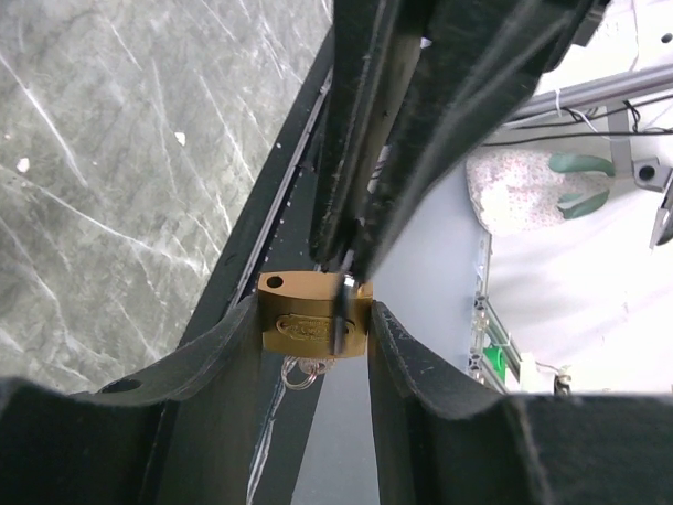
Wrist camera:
Of the surface at (256, 24) and the surface at (172, 301), the one nearer the lens is the surface at (172, 301).
Out of the surface at (187, 262) and the surface at (278, 61), the one further from the camera is the surface at (278, 61).
The z-distance from the camera to the surface at (105, 27) is 275 mm.
Ranking the surface at (391, 290) and the surface at (131, 58) by depth, the farther comes out as the surface at (391, 290).
